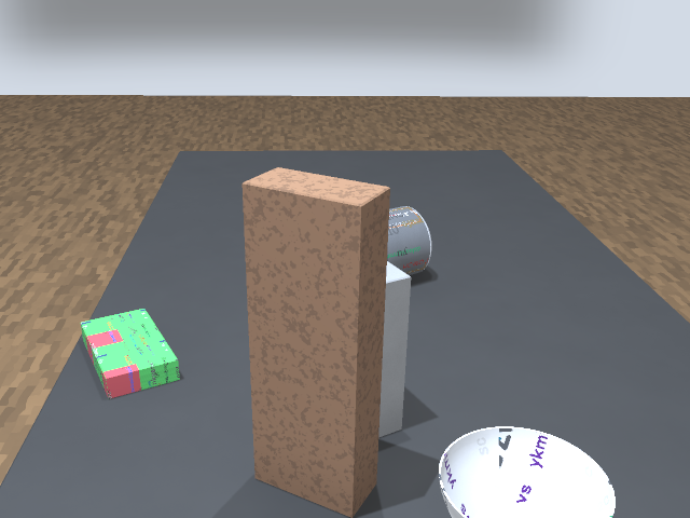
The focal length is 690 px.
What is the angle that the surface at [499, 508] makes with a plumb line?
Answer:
88°
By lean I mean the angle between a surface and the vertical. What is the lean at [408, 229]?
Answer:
45°
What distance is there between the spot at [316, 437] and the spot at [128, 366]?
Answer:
7.0 inches
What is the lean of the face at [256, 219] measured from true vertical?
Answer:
0°
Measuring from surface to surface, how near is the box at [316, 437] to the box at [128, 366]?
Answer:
4.3 inches
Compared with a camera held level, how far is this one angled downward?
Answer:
24°
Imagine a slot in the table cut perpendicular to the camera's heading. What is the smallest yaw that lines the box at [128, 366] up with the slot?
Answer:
60°
